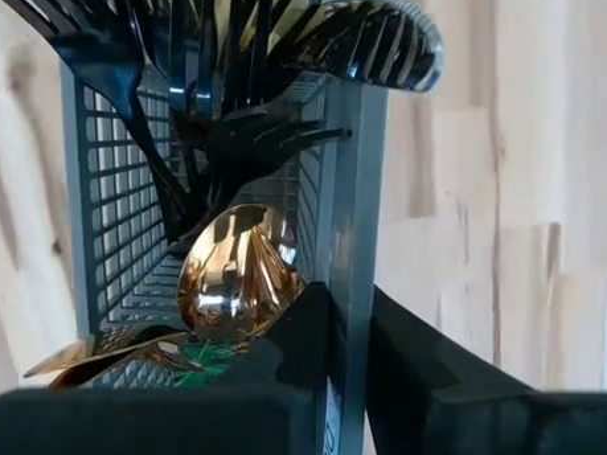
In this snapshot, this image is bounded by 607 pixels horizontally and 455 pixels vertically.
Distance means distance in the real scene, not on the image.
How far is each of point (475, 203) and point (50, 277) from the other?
292 millimetres

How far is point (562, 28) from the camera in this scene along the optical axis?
26.9 centimetres

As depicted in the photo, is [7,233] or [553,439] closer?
[553,439]

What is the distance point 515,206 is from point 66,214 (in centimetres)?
30.0

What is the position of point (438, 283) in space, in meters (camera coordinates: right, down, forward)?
(0.095, 0.039, 0.302)

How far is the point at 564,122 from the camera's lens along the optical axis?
282 millimetres

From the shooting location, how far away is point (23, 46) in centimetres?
25.8

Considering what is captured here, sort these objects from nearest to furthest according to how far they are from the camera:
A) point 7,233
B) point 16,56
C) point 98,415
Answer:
point 98,415 < point 16,56 < point 7,233

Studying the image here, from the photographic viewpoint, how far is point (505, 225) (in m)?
0.295

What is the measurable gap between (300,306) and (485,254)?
0.246 meters

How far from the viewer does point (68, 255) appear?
0.943 ft

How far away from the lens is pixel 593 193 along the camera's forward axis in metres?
0.293

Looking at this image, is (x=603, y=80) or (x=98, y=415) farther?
(x=603, y=80)

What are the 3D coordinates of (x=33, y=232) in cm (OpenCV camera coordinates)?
(-17.9, 0.3, 28.2)

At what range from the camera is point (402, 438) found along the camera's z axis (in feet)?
0.223

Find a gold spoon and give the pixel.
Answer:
(234, 273)

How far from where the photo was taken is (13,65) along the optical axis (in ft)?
0.855

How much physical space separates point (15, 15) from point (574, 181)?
371 millimetres
